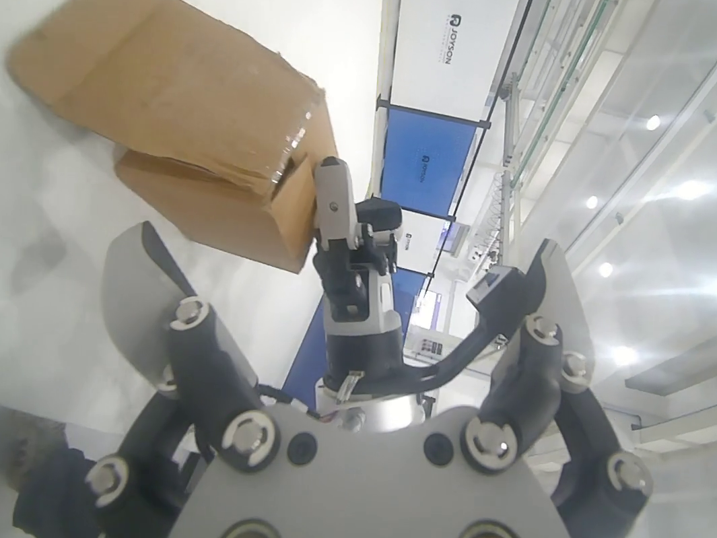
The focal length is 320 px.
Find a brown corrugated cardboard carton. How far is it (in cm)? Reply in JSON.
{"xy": [224, 130], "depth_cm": 13.1}
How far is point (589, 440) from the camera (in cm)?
7.2
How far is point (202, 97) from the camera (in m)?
0.130
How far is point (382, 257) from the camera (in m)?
0.215
